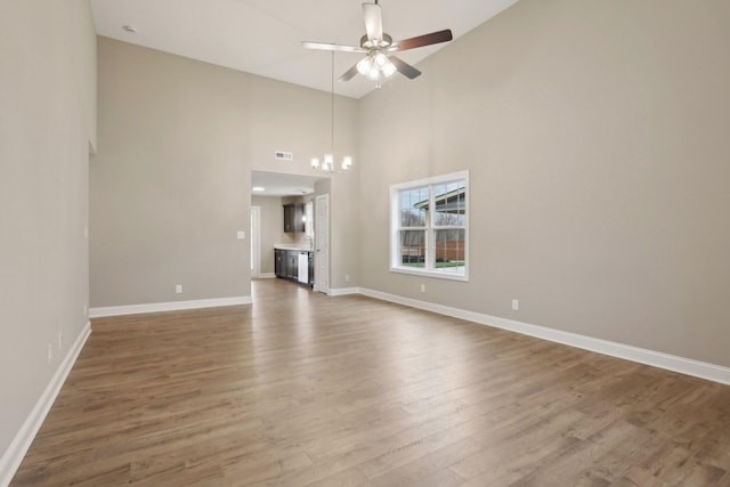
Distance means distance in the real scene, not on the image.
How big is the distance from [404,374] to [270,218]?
8.87m

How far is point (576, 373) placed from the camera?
3098mm

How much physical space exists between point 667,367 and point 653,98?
2.47m

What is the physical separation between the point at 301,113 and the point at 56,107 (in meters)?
4.68

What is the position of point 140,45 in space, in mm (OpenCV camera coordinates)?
(-3491, -3091, 5496)

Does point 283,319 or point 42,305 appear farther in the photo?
point 283,319

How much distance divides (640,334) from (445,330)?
2.01 meters

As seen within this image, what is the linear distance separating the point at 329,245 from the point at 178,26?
14.3 ft

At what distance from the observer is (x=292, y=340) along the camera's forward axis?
4.11 meters

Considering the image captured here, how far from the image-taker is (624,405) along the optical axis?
2504 mm

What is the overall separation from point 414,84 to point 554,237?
3.64m

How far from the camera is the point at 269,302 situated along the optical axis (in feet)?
21.4

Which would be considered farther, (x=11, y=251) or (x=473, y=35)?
(x=473, y=35)

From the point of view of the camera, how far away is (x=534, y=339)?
4.15m

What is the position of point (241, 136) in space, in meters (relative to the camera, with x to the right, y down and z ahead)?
(-2.23, -1.93, 6.36)

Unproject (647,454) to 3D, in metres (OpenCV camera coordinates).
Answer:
(1.55, 1.16, 1.94)

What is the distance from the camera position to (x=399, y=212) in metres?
6.77

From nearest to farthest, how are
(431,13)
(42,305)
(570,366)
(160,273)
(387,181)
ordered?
(42,305) → (570,366) → (431,13) → (160,273) → (387,181)

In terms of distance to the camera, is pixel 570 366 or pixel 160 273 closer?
pixel 570 366

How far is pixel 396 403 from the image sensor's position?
8.30 ft

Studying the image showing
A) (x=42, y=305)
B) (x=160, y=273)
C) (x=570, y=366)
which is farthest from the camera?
(x=160, y=273)

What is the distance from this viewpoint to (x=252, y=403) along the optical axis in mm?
2533

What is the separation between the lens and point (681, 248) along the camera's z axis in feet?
10.2
